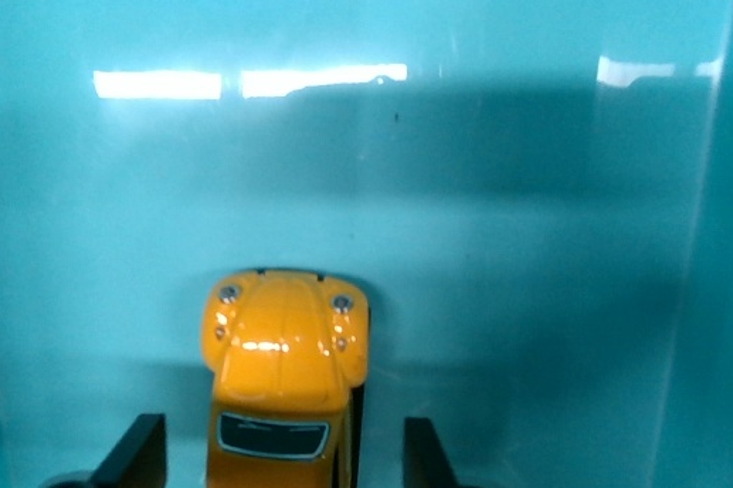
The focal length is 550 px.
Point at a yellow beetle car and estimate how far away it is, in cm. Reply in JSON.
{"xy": [284, 332], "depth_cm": 15.4}
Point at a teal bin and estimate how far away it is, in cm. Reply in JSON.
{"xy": [556, 200], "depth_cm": 15.8}
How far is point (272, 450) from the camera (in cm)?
15.1
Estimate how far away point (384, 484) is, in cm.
19.0
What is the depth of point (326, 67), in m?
0.155
